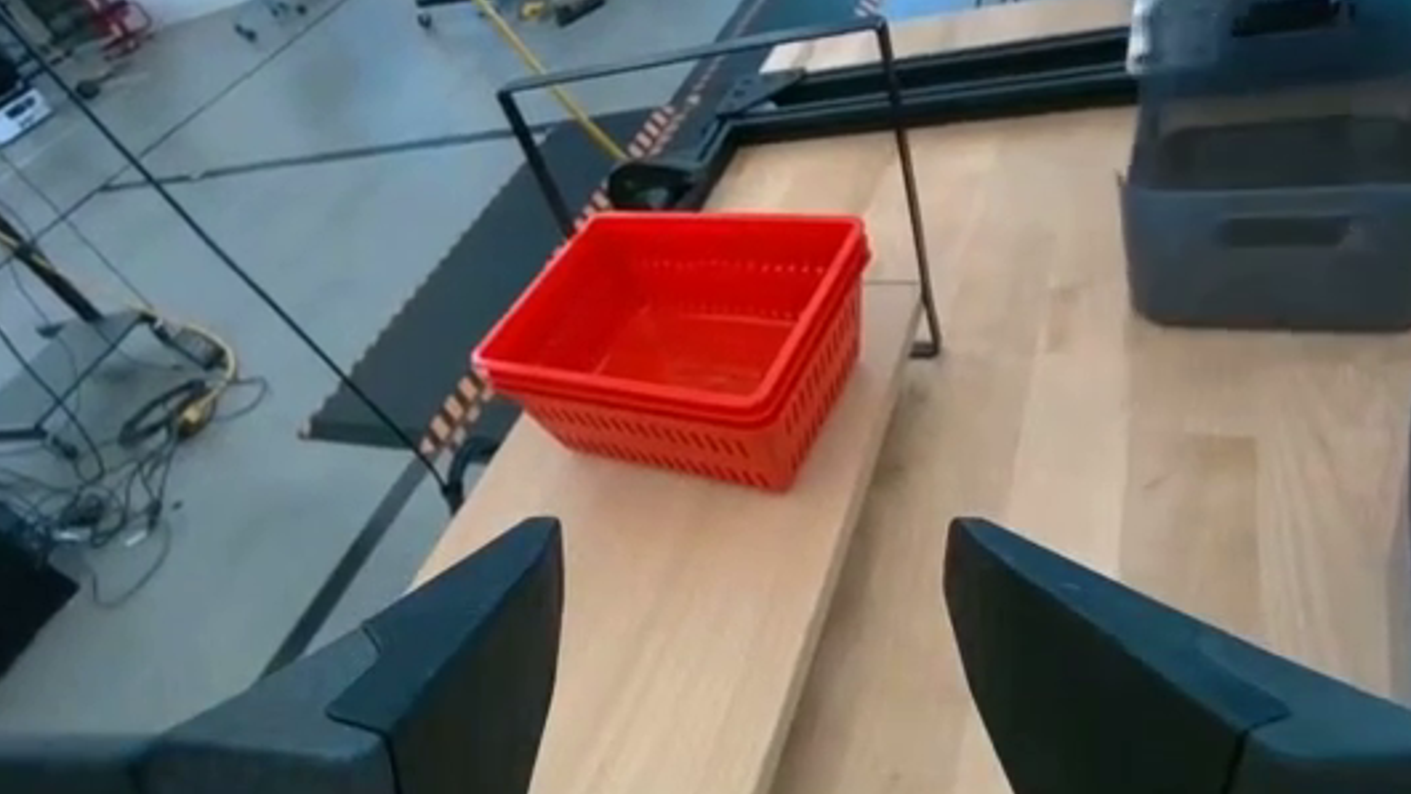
Direction check: does moving the red basket at (669, 347) to the translucent grey basket at (1327, 155) mean going left or right in the image?
right
From the red basket at (669, 347), which vertical direction in the image leads to the translucent grey basket at (1327, 155)? Say up or down.
up
Does the red basket at (669, 347) measure wider than 10 cm?
yes
